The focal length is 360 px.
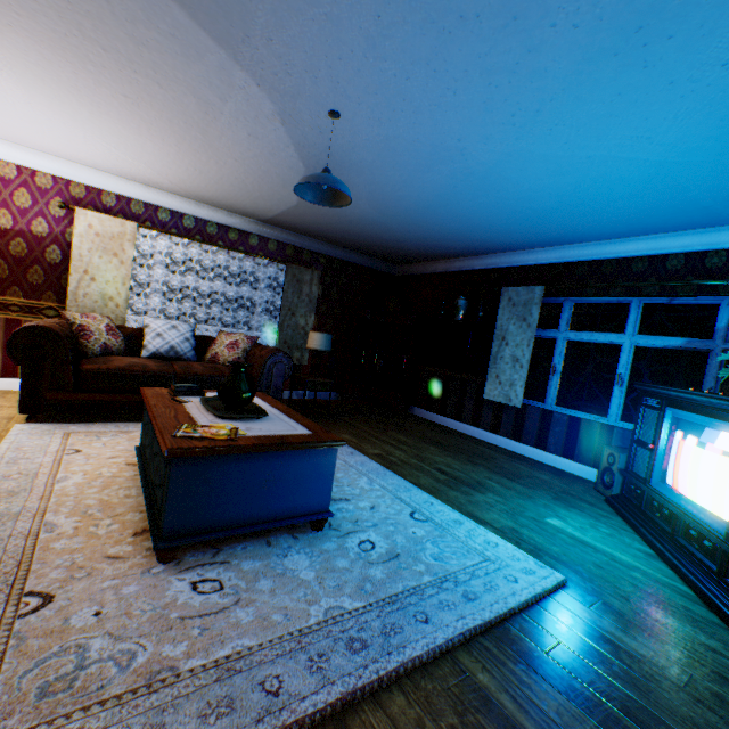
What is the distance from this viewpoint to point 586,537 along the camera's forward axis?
3182mm

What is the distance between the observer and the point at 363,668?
155cm

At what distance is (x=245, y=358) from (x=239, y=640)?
14.6 ft

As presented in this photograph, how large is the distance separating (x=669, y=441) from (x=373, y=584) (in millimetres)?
3185

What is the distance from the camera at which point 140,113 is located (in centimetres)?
344

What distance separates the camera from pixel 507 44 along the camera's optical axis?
82.4 inches

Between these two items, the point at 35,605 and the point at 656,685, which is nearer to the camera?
the point at 35,605

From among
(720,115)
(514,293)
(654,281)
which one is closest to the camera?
(720,115)

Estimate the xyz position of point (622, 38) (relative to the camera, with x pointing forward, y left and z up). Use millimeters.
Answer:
(1943, -1376, 1740)

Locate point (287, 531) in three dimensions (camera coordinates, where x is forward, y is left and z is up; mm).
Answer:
(2494, 526, -1142)

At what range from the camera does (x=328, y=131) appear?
3.27m

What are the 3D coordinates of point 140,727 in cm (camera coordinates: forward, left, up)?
(121, 74, -120)

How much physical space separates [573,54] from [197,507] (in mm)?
3344

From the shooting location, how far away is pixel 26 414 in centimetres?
382

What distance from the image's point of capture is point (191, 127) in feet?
11.6

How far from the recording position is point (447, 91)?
8.34 feet

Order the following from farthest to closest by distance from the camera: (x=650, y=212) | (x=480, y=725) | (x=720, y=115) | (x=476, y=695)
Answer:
1. (x=650, y=212)
2. (x=720, y=115)
3. (x=476, y=695)
4. (x=480, y=725)

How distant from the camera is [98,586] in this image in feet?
5.82

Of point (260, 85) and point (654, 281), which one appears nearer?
point (260, 85)

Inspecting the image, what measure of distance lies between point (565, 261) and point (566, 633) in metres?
4.90

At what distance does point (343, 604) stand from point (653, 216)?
4.82m

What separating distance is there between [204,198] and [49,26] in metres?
3.22

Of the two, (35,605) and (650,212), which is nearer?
(35,605)
